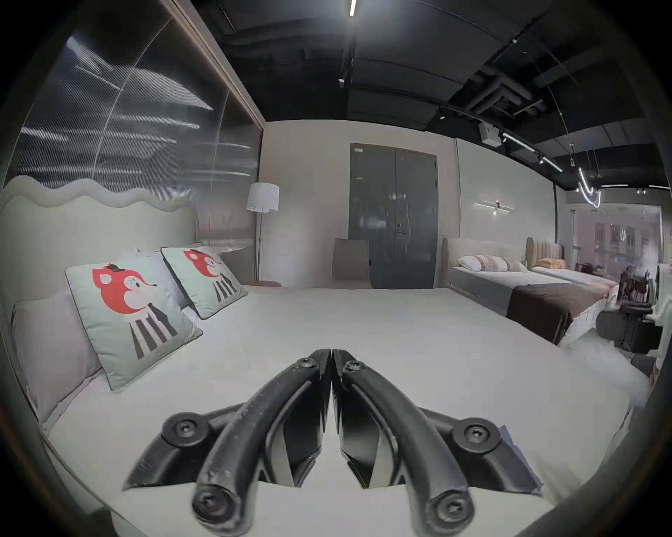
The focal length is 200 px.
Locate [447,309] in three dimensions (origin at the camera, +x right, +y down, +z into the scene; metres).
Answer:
(0.602, 0.225, 0.965)

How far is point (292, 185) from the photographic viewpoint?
8.928 ft

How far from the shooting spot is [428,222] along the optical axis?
2883 millimetres

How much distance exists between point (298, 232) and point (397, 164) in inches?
72.48

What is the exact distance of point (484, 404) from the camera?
307 mm

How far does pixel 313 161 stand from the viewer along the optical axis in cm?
268.2

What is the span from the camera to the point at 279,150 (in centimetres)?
263.5

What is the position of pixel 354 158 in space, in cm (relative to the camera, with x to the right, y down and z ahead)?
(26.2, -164.8, 269.8)

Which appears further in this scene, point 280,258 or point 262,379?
point 280,258

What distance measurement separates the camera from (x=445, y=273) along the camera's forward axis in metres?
2.857

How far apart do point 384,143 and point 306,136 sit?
121.0 cm

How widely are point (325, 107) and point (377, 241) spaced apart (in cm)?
237.2

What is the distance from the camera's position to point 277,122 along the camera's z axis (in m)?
2.559

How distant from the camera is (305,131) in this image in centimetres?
260.2

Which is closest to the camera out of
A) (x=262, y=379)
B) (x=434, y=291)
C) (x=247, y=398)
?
(x=247, y=398)

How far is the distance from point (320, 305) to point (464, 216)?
10.181 feet

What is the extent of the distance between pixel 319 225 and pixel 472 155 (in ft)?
10.090

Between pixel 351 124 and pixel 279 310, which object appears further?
pixel 351 124

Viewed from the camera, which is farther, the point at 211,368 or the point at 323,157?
the point at 323,157

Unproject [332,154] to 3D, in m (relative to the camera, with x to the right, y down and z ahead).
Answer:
(-0.059, -1.711, 2.673)

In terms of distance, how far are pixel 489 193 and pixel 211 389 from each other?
4.273 meters

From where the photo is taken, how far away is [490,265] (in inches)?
93.75

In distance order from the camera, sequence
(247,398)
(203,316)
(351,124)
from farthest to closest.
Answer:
(351,124), (203,316), (247,398)
